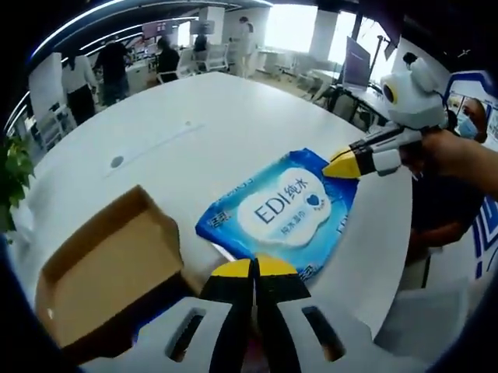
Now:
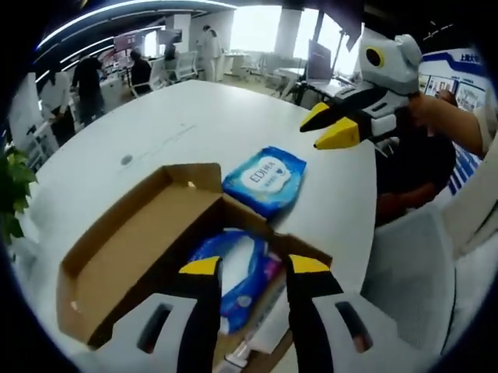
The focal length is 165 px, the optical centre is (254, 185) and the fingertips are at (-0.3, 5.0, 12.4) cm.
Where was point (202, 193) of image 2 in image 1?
[167, 251]
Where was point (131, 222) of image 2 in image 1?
[101, 248]
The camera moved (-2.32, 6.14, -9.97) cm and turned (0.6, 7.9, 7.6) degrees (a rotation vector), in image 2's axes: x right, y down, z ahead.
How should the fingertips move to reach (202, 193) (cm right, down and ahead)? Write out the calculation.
Same point in image 1: (167, 251)
Lens distortion: too large to triangulate
Depth ≈ 21.5 cm
Right of the camera ≈ -7.1 cm
Down from the camera ≈ 1.2 cm
Offset = (right, down, depth) - fingertips = (-7.1, 1.2, 21.5) - (-0.3, 5.0, 12.4) = (-6.8, -3.8, 9.1) cm
Would closing now pinch that exact spot? no
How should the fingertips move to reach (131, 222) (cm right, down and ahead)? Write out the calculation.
Same point in image 1: (101, 248)
Lens distortion: too large to triangulate
Depth ≈ 21.1 cm
Right of the camera ≈ -20.3 cm
Down from the camera ≈ 6.2 cm
Offset = (right, down, depth) - fingertips = (-20.3, 6.2, 21.1) - (-0.3, 5.0, 12.4) = (-20.0, 1.2, 8.7) cm
Would closing now pinch that exact spot? no
